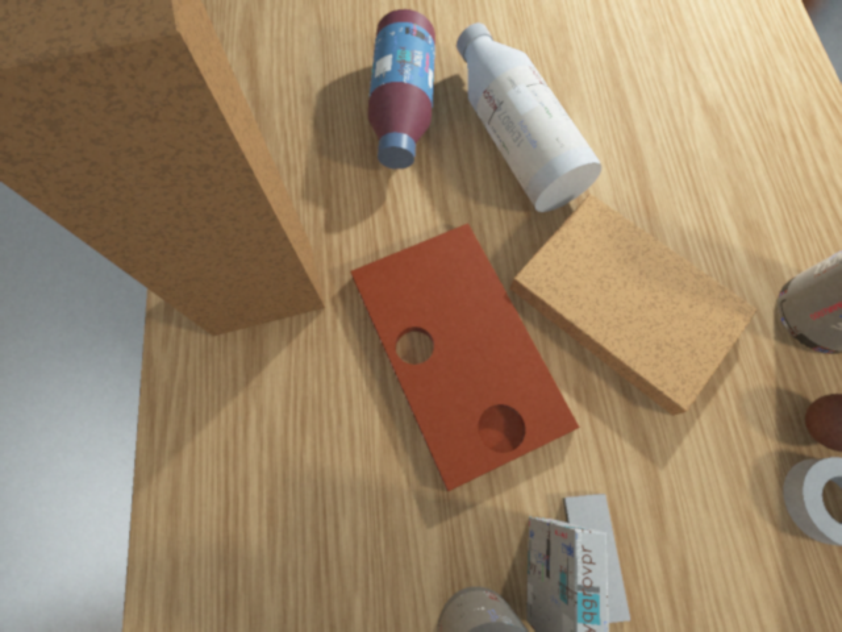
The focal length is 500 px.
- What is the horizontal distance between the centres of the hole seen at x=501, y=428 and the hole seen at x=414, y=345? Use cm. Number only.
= 8.5
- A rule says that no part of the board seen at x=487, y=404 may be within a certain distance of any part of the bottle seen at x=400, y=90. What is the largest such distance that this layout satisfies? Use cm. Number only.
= 6.5
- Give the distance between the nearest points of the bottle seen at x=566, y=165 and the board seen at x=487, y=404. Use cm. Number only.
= 5.2
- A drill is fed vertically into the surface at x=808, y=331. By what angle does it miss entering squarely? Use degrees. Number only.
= 90
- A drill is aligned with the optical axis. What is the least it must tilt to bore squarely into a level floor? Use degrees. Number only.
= 19
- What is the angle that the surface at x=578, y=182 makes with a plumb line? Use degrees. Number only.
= 0
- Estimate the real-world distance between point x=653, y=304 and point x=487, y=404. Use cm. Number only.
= 14.4
